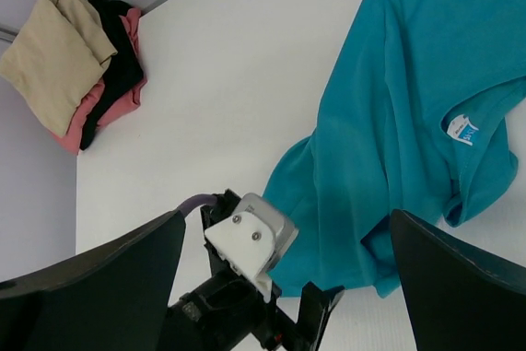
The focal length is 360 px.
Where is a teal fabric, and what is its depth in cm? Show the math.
Location: (444, 45)
Edge pixels: (327, 82), (515, 175)
Apparent size = sqrt((515 - 327)^2 + (175 - 82)^2) = 210 px
Real size: about 22.8 cm
Distance = focal length * real size / apparent size = 360 * 22.8 / 210 = 39.1 cm
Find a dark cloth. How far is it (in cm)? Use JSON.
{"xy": [124, 73], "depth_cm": 68.9}
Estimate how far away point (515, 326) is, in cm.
6.8
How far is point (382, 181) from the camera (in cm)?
38.4
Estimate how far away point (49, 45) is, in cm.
66.4
